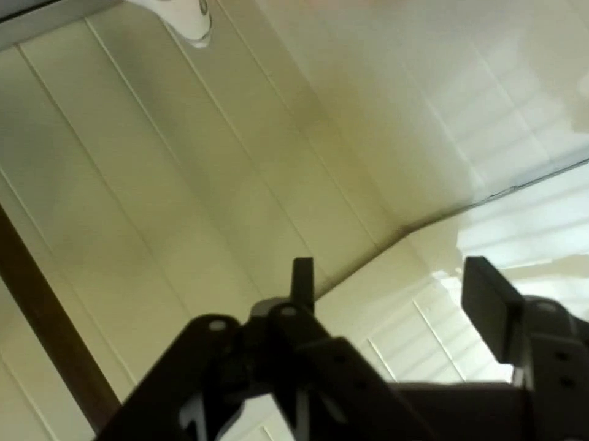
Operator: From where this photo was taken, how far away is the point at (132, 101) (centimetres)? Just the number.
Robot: 55.5
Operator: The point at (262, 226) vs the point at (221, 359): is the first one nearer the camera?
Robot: Nope
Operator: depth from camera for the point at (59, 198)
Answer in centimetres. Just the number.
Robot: 50.9
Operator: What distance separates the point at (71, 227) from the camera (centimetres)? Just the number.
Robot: 50.6
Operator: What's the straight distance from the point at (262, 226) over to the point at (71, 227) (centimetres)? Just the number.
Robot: 21.5
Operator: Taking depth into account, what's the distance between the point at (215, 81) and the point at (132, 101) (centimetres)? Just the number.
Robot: 10.8
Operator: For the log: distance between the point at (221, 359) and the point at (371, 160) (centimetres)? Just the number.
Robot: 56.5
